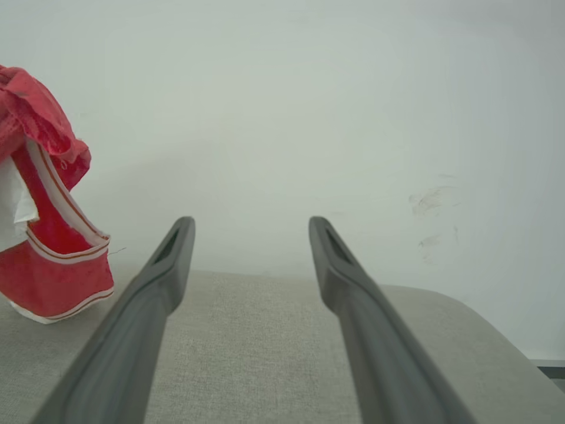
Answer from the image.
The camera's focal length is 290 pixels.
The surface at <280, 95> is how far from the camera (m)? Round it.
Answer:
Maybe 0.57 m.
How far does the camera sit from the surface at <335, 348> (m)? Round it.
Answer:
I'd estimate 0.34 m.
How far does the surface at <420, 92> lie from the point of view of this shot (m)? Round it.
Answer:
About 0.59 m.
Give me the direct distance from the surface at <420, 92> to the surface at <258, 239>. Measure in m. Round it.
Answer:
That's roughly 0.45 m.
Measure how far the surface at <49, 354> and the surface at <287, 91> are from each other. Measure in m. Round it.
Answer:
The distance is about 0.55 m.
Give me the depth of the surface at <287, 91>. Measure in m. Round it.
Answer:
Somewhere near 0.57 m.
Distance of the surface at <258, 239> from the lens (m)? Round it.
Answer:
0.65 m or so.
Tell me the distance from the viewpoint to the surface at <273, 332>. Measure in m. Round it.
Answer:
Maybe 0.35 m.
